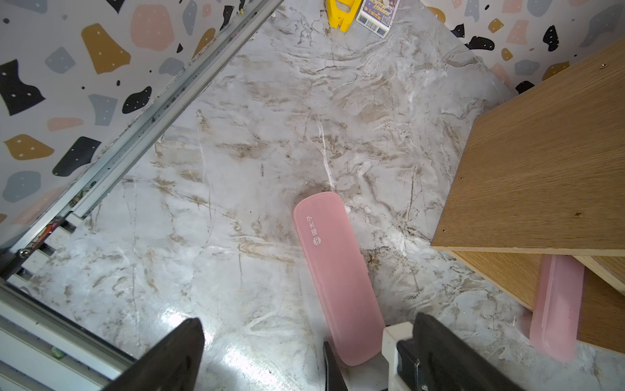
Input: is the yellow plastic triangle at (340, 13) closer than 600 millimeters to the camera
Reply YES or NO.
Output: YES
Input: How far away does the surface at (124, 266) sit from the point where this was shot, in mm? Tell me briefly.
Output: The surface at (124, 266) sits 252 millimeters from the camera.
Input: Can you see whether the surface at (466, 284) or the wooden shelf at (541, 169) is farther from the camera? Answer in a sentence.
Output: Between the surface at (466, 284) and the wooden shelf at (541, 169), the more distant from the lens is the surface at (466, 284).
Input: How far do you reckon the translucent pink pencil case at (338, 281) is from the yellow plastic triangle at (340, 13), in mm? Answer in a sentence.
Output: Measured in 3D, the distance from the translucent pink pencil case at (338, 281) to the yellow plastic triangle at (340, 13) is 397 millimeters.
